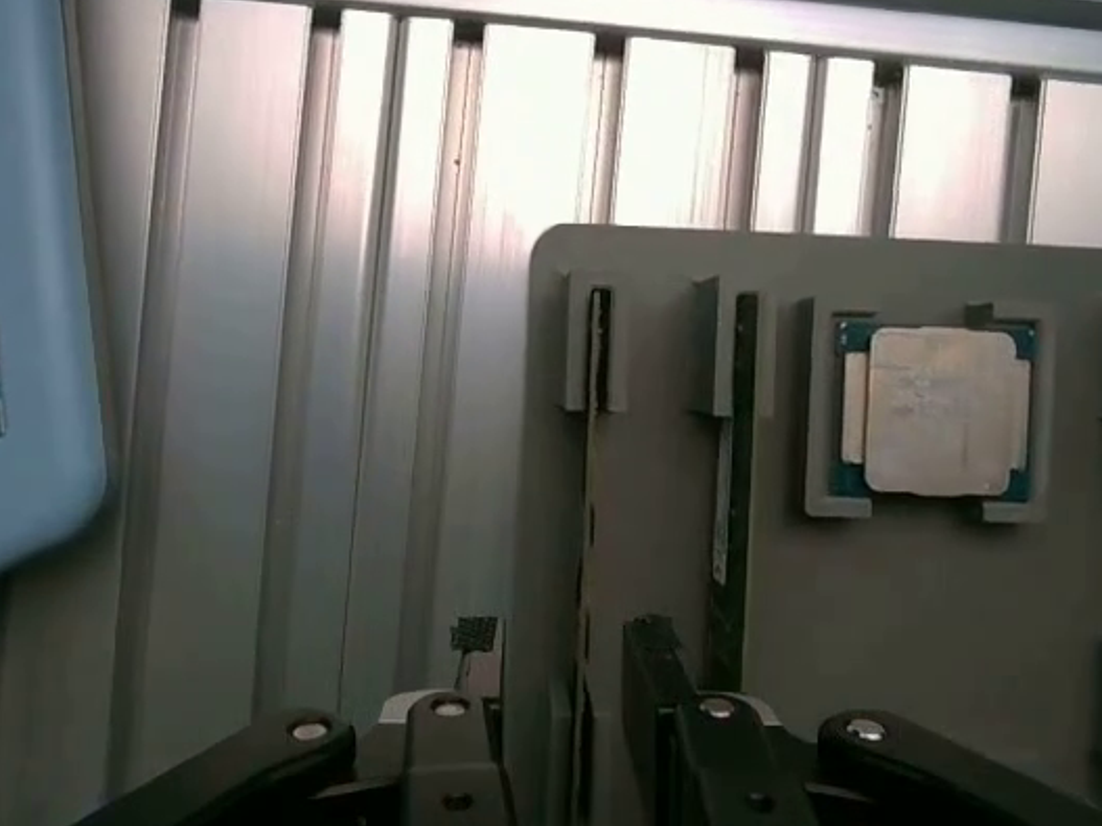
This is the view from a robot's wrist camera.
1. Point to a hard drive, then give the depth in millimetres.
Not in frame
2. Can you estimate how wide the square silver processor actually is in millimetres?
39
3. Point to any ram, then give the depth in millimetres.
[590, 509], 217 millimeters
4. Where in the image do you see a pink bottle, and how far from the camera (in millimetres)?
No pink bottle in this image
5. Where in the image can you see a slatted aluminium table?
[350, 274]
